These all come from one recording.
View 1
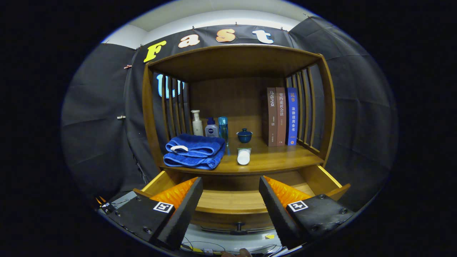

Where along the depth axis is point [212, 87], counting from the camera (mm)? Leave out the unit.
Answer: 580
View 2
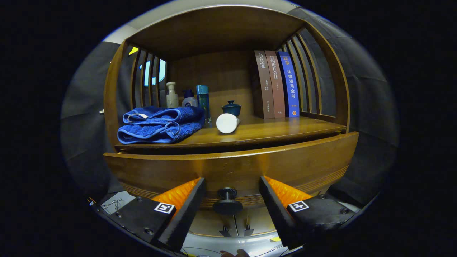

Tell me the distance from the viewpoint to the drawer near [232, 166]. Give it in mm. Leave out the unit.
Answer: 126
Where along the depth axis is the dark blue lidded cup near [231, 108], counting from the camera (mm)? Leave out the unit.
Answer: 386
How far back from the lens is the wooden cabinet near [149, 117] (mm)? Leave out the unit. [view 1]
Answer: 277
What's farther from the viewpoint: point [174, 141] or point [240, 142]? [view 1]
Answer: point [240, 142]
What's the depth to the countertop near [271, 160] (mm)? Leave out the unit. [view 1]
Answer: 337
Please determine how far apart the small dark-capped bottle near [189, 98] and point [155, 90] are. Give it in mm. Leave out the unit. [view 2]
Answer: 155
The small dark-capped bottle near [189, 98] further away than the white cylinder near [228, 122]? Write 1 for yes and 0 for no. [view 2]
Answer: 1
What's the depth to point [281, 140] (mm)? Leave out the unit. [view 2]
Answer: 164
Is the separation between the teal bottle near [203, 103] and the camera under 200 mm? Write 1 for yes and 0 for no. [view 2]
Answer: 0
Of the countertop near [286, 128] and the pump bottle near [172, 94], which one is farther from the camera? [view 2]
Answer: pump bottle
